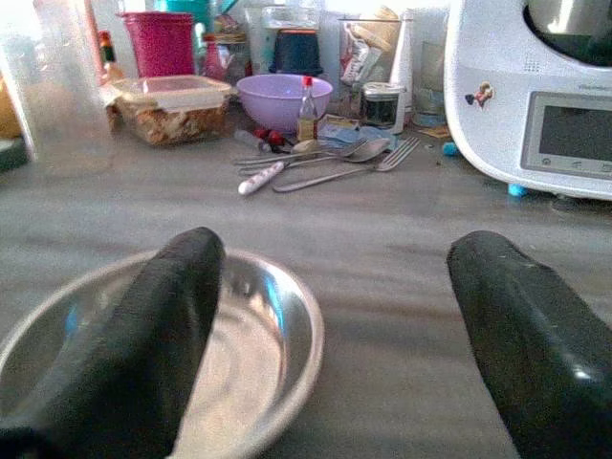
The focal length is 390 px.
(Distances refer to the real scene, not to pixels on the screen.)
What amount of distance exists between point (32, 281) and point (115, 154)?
0.247m

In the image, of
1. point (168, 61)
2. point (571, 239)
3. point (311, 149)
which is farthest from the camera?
point (168, 61)

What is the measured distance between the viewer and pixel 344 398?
0.175 meters

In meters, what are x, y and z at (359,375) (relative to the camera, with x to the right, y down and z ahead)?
(0.027, 0.074, 0.186)

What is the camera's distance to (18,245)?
284 mm

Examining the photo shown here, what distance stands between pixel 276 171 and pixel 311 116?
0.119 metres

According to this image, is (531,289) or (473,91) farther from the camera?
(473,91)

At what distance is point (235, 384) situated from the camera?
0.178m

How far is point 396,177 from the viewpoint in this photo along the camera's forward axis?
41.6 centimetres

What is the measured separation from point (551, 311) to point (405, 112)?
0.549 metres

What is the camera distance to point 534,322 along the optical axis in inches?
2.46

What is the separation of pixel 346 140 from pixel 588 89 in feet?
0.826

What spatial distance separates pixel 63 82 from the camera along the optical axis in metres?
0.367

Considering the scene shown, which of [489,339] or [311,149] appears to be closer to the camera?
[489,339]

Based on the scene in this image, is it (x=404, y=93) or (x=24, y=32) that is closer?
(x=24, y=32)

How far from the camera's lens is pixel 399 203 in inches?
14.23

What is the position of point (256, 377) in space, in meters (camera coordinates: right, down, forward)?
(-0.022, 0.074, 0.183)

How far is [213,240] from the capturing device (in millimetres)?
95

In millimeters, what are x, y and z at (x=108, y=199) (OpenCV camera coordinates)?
(-180, -21, 355)

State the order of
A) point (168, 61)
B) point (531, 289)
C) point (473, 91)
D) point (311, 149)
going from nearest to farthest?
point (531, 289), point (473, 91), point (311, 149), point (168, 61)

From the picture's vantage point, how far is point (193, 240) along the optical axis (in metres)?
0.089

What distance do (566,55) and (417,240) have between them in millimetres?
263

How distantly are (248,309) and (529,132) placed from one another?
31.8 cm
